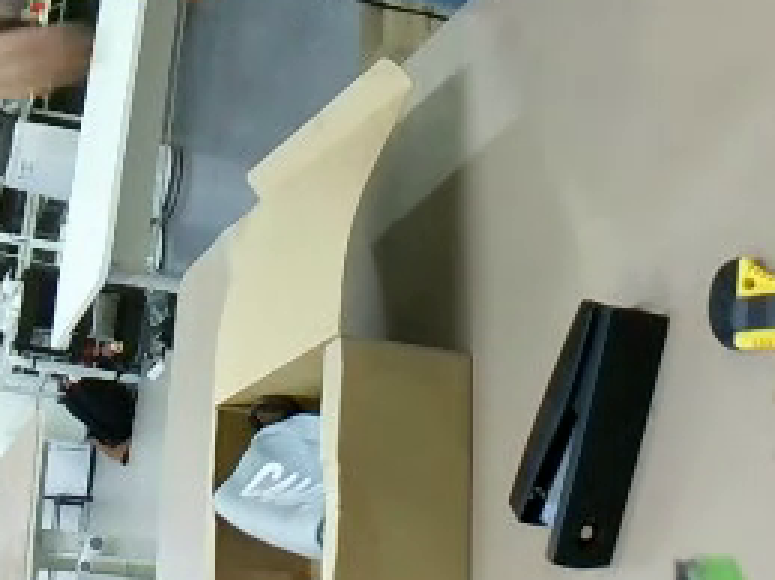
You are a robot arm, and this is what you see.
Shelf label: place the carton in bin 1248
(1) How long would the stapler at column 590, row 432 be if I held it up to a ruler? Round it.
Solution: 0.12 m
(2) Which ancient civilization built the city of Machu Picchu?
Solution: Machu Picchu was built by the Inca in the 15th century.
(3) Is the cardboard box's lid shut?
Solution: No, the lid is open.
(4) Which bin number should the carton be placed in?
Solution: Bin 1248
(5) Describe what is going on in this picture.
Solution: An open cardboard box with a pale, plastic-looking item inside sits on a light tabletop, next to a black stapler. A yellow and black object and something green are partly visible at the edge of the view. Behind the table is a cluttered room with other tables and equipment, and the whole view is turned on its side.
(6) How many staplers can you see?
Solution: One
